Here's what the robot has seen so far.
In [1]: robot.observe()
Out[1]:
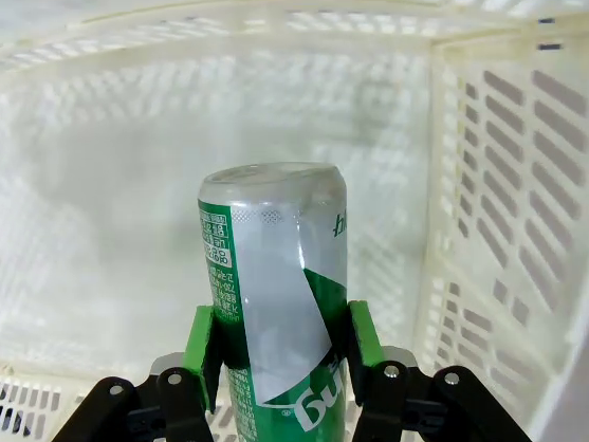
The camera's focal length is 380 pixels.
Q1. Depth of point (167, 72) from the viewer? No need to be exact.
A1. Approx. 0.19 m

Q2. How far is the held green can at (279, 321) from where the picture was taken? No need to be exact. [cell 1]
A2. Approx. 0.12 m

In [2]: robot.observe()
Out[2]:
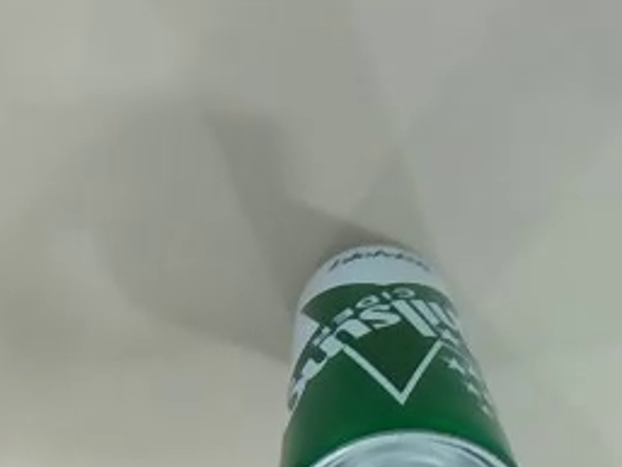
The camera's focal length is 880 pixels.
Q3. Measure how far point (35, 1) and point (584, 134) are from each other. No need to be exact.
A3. Approx. 0.18 m

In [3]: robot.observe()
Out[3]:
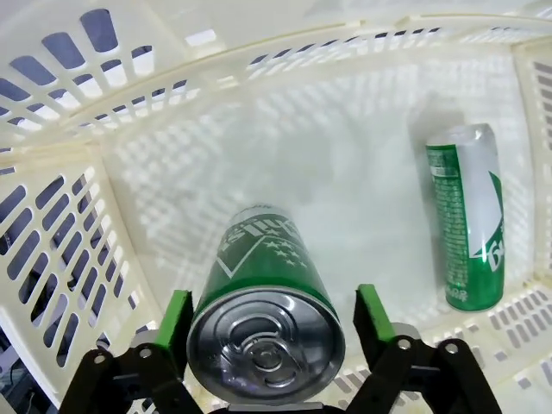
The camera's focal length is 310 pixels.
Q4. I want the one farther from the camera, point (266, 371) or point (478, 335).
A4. Point (478, 335)

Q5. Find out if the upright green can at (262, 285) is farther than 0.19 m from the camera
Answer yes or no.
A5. No

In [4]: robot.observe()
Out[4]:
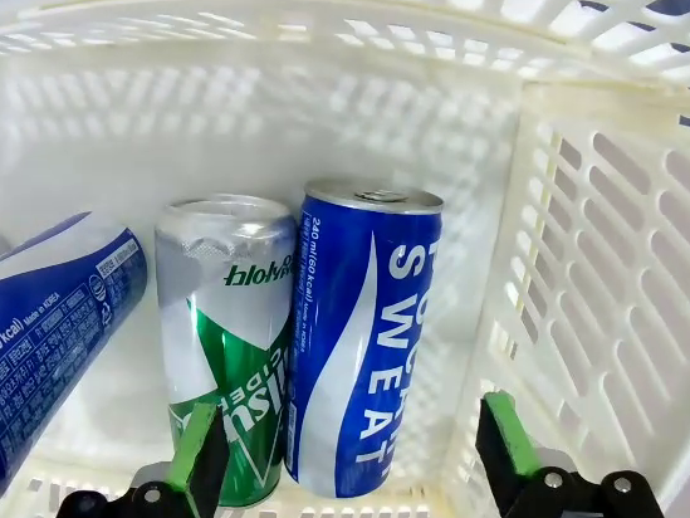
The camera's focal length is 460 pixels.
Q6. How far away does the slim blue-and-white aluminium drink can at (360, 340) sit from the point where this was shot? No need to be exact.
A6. Approx. 0.15 m

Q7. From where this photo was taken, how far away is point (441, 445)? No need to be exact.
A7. Approx. 0.24 m

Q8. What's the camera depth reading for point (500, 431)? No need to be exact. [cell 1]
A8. Approx. 0.07 m

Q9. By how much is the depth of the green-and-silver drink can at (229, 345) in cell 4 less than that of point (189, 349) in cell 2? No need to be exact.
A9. 0.14 m

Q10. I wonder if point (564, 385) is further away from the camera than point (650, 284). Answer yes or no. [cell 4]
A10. Yes

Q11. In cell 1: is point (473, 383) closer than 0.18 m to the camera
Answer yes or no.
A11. Yes

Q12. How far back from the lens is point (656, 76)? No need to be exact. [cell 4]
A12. Approx. 0.09 m

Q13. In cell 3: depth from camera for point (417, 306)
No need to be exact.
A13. Approx. 0.24 m

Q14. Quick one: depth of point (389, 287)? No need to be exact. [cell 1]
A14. Approx. 0.24 m

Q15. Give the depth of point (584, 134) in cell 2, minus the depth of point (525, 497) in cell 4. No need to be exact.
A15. 0.18 m

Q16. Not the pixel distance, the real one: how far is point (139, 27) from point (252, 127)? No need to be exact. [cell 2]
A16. Approx. 0.05 m

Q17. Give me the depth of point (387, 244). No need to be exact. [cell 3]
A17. Approx. 0.23 m

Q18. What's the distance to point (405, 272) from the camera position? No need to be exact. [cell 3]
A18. Approx. 0.23 m

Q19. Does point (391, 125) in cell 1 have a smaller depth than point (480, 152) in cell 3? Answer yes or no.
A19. No

